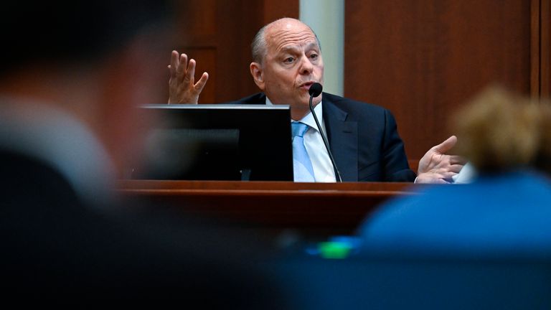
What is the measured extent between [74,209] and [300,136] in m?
5.92

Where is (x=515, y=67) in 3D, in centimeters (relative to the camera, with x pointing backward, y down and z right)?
(-937, -49, 135)

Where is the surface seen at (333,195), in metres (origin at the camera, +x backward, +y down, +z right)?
(-4.06, 0.10, 0.14)

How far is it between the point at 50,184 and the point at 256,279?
16 centimetres

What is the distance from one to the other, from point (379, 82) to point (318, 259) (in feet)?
25.3

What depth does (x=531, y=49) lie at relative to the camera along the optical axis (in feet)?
30.5

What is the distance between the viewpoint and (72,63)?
1.22 meters

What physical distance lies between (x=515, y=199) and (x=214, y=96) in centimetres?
808

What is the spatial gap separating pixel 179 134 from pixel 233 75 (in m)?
5.04

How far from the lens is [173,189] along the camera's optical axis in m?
4.20

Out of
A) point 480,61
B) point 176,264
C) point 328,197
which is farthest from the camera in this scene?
point 480,61

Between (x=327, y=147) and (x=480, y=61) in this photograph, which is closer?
(x=327, y=147)

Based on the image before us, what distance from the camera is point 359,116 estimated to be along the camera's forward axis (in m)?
7.05

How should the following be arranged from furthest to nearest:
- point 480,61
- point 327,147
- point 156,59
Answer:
point 480,61
point 327,147
point 156,59

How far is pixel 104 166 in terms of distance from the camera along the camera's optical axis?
123 centimetres

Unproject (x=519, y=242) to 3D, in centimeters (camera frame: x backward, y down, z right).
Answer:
(-173, 9, 25)

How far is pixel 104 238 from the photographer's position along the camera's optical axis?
1.10 m

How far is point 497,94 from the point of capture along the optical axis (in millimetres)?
2271

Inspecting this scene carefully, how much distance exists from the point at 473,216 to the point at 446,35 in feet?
24.9

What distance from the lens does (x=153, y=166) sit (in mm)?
5113

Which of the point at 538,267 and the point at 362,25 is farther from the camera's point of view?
the point at 362,25

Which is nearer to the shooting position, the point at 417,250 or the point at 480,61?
the point at 417,250

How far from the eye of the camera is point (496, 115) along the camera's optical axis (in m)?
2.21
